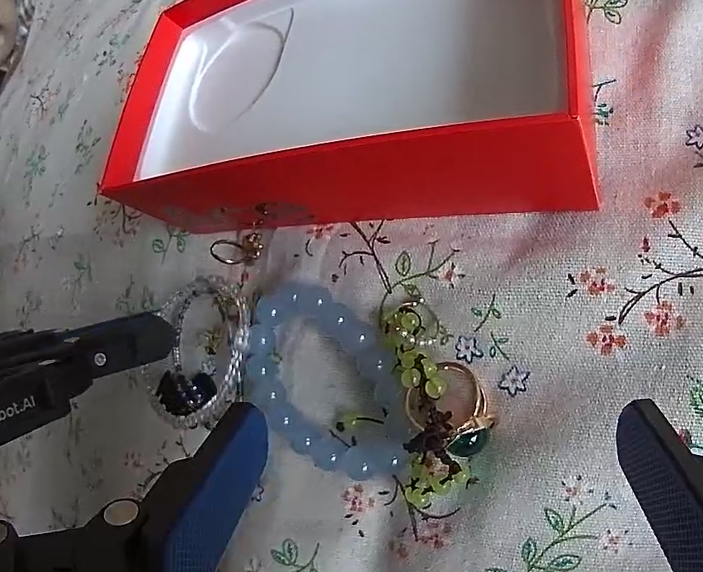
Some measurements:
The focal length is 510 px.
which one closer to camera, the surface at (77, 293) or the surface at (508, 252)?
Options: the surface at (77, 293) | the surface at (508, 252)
the surface at (508, 252)
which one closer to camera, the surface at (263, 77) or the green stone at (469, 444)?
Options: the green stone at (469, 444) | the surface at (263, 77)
the green stone at (469, 444)
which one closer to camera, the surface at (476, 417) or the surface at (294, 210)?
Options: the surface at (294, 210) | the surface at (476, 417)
the surface at (476, 417)
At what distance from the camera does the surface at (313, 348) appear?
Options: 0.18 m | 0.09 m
0.18 m
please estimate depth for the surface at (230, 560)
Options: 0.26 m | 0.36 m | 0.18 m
0.18 m
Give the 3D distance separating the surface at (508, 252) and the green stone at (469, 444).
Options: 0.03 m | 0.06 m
0.06 m
